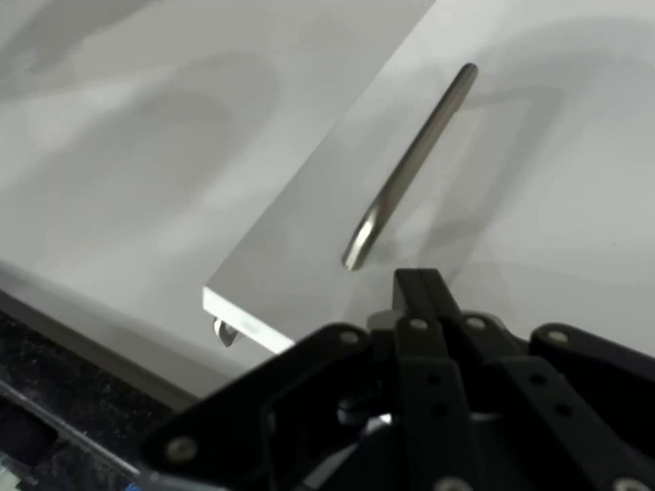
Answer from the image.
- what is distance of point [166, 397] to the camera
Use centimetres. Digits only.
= 30.3
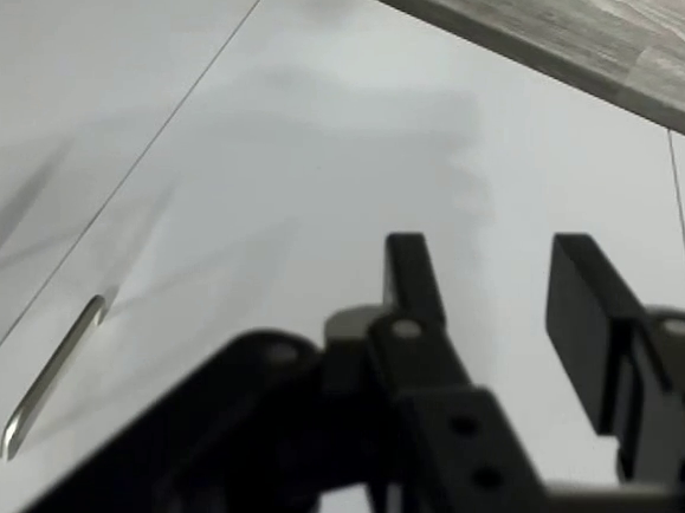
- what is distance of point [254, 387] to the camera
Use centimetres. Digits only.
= 11.3
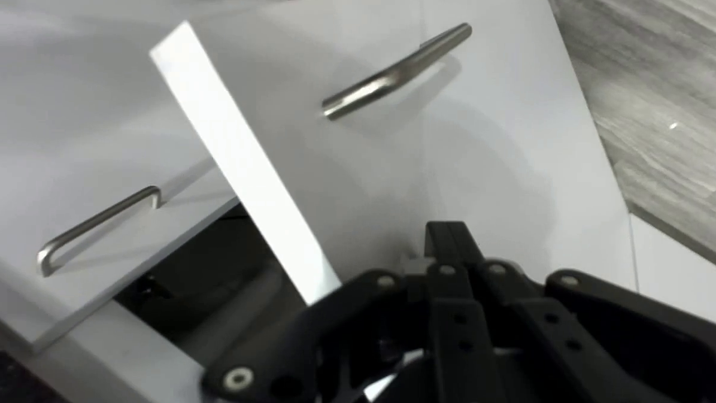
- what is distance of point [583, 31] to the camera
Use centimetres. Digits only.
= 76.4
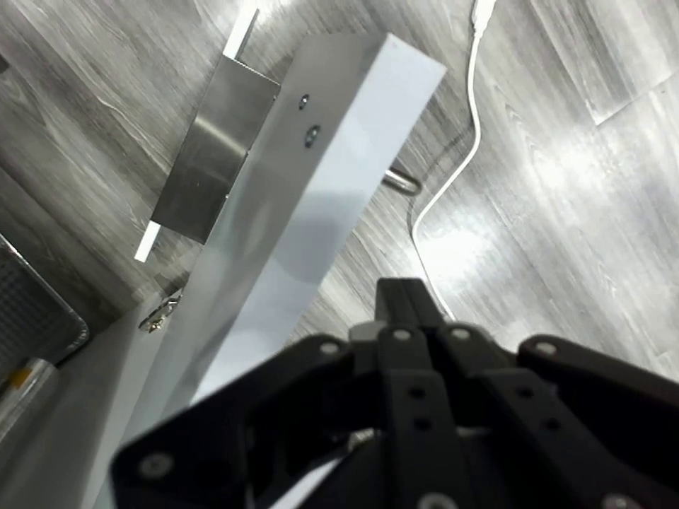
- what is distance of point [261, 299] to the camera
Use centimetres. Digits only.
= 14.5
